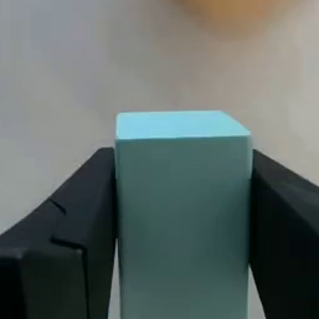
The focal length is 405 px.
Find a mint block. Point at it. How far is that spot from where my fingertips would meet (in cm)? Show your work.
Where the fingertips would meet: pixel (187, 170), depth: about 10.9 cm
Mint block: pixel (182, 190), depth: about 8.3 cm
Forward = object depth - fingertip depth = 8.3 - 10.9 = -2.6 cm
Right of the fingertips: about -0.3 cm
Down from the fingertips: about 0.0 cm
Total distance = sqrt(forward^2 + right^2 + down^2) = sqrt((-2.6)^2 + (-0.3)^2 + 0.0^2) = 2.6 cm
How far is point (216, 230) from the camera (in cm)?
8.5
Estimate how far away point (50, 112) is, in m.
0.222
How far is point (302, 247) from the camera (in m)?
0.068
